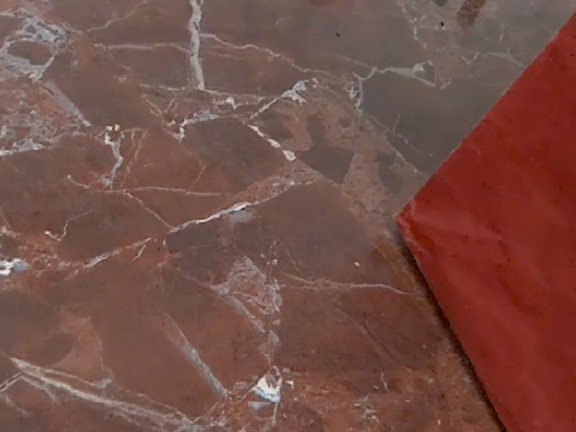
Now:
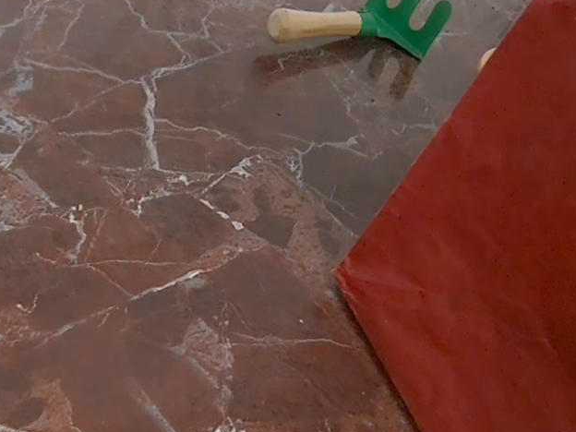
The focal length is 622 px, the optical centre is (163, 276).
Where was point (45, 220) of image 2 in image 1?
[78, 139]
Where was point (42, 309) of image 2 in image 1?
[72, 237]
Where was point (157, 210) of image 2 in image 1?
[201, 135]
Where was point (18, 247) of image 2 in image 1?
[47, 168]
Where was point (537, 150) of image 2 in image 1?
out of view
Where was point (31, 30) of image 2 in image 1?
out of view
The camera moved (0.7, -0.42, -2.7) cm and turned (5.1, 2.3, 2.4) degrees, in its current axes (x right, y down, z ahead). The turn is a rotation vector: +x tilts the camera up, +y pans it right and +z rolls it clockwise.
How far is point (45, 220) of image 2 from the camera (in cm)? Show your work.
Match in image 1: (78, 139)
Lens distortion: small, but non-square pixels can throw off triangulation
Depth by eye: about 30.3 cm
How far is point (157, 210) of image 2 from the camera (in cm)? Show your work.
Match in image 1: (201, 135)
Lens distortion: small, but non-square pixels can throw off triangulation
Depth by eye: about 32.7 cm
